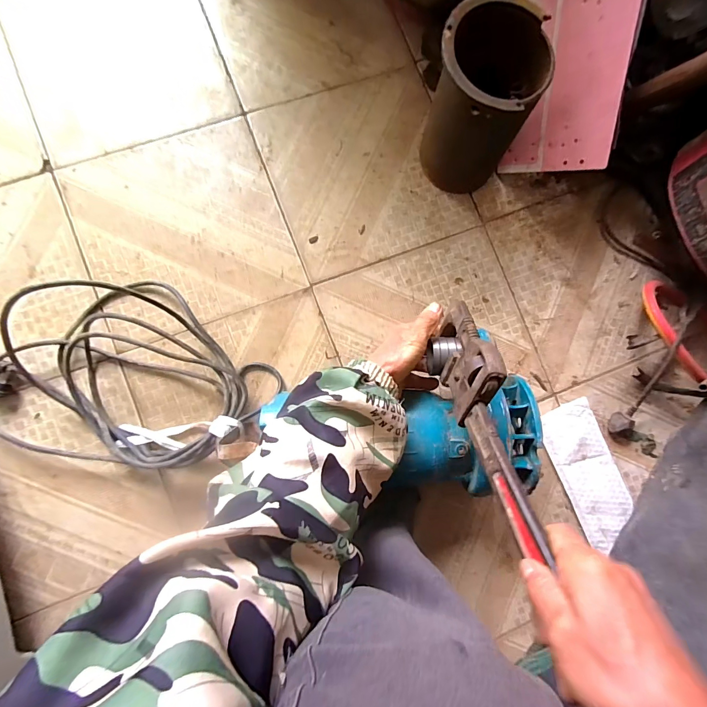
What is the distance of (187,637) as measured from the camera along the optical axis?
18.0cm

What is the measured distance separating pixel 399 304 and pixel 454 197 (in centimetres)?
20.7

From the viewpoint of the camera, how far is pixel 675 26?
52.3cm

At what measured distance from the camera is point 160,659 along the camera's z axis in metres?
0.171

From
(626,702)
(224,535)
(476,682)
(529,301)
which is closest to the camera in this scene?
(476,682)

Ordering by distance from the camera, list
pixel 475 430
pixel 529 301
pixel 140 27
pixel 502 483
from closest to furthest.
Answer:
pixel 502 483
pixel 475 430
pixel 529 301
pixel 140 27

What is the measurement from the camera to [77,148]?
2.045 ft

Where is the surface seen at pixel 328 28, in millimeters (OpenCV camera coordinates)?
(-38, -552, 664)

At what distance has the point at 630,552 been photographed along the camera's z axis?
0.479m

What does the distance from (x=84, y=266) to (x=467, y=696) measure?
0.697m

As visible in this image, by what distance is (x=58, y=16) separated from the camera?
0.656 m

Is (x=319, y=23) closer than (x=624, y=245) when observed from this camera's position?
No

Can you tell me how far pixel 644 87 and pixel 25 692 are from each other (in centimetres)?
84.4

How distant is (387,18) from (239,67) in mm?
270

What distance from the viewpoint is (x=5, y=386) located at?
1.830 feet

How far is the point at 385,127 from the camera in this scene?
0.635 metres

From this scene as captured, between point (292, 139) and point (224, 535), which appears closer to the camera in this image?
point (224, 535)

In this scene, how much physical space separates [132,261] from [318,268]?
281mm

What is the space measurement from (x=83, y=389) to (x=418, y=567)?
536 mm

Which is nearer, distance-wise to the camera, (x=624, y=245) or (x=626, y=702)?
(x=626, y=702)

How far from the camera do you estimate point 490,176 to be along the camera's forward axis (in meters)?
0.611

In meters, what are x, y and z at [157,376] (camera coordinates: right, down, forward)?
(-0.288, 0.036, 0.579)

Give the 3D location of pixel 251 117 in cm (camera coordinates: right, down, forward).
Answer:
(-16.1, -38.0, 63.6)
